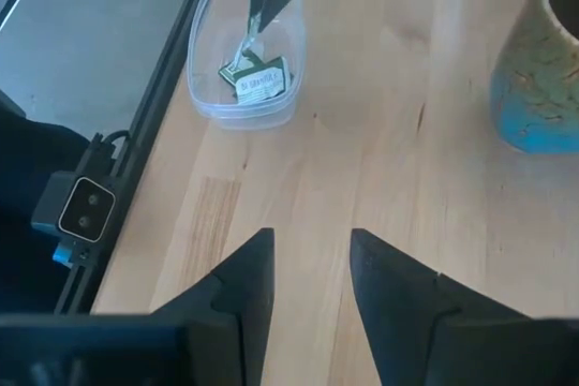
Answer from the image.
[INFO] the mug at (554,90) along-axis offset from the jaw tips: 10.4 cm
[INFO] the mug at (554,90) alignment move from the gripper's centerline: right by 14.3 cm and up by 4.2 cm
